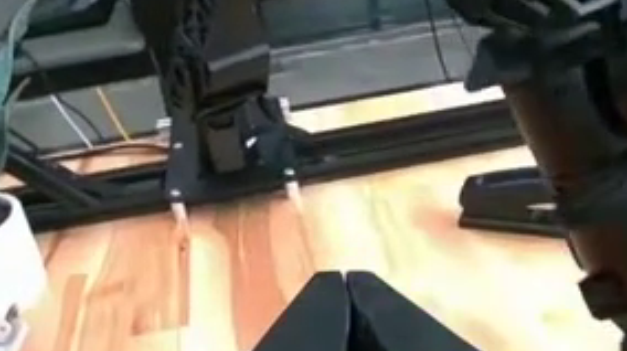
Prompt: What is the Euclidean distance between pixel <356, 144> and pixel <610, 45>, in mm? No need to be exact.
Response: Approx. 445 mm

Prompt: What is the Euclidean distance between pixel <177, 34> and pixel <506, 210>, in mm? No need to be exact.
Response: Approx. 313 mm

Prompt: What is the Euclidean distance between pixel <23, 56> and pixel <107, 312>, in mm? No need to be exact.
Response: Approx. 576 mm

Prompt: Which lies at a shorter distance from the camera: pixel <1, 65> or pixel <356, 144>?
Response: Pixel <1, 65>

